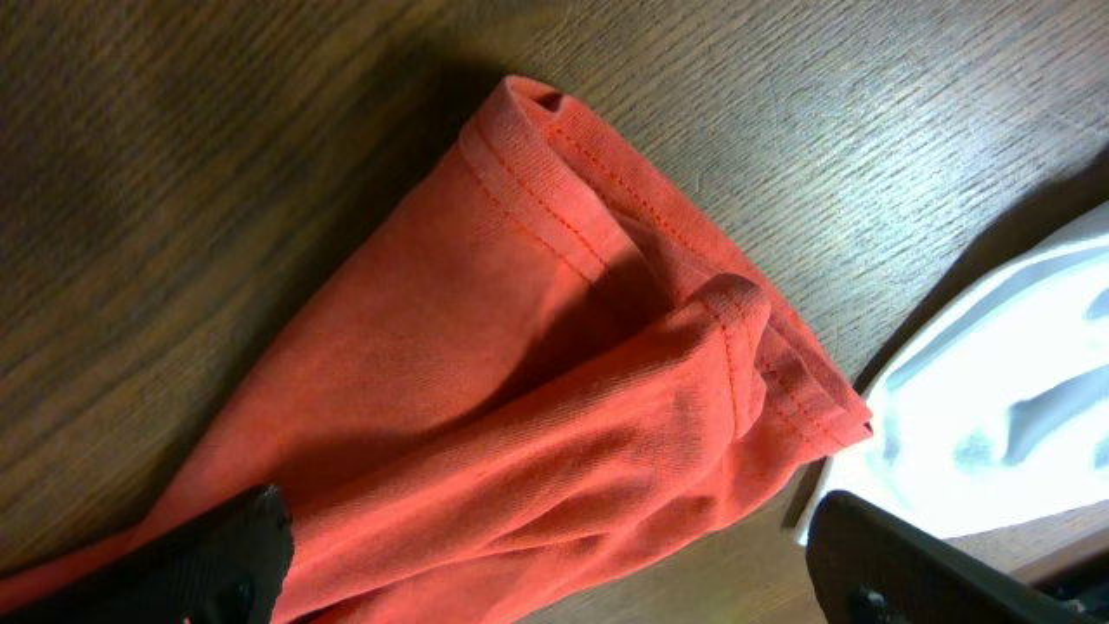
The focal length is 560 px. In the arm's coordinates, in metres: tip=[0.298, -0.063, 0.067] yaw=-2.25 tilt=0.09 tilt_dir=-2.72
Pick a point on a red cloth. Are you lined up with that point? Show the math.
Red cloth: pixel (548, 389)
Going straight down, the gripper lands at: (531, 342)
Error right in the picture ≈ 0.004 m
Error up in the picture ≈ -0.011 m
Picture right, in the arm's axes = (cos(yaw), sin(yaw)) = (cos(-2.25), sin(-2.25)) = (-0.628, -0.778)
Picture up, in the arm's axes = (-sin(yaw), cos(yaw)) = (0.778, -0.628)
Move = error right * picture right + error up * picture up = 0.004 * (-0.628, -0.778) + (-0.011) * (0.778, -0.628) = (-0.011, 0.004) m
Target = tip + move = (0.298, -0.063) + (-0.011, 0.004) = (0.287, -0.059) m
Length of the move = sqrt((-0.011)^2 + 0.004^2) = 0.012 m
Lined up (within 0.02 m)? 0.012 < 0.02, so yes
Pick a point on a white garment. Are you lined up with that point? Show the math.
White garment: pixel (983, 458)
Going straight down, the gripper lands at: (531, 342)
Error right in the picture ≈ 0.157 m
Error up in the picture ≈ -0.059 m
Picture right, in the arm's axes = (cos(yaw), sin(yaw)) = (cos(-2.25), sin(-2.25)) = (-0.628, -0.778)
Picture up, in the arm's axes = (-sin(yaw), cos(yaw)) = (0.778, -0.628)
Move = error right * picture right + error up * picture up = 0.157 * (-0.628, -0.778) + (-0.059) * (0.778, -0.628) = (-0.144, -0.085) m
Target = tip + move = (0.298, -0.063) + (-0.144, -0.085) = (0.154, -0.148) m
Length of the move = sqrt((-0.144)^2 + (-0.085)^2) = 0.167 m
Lined up (within 0.02 m)? 0.167 >= 0.02, so no
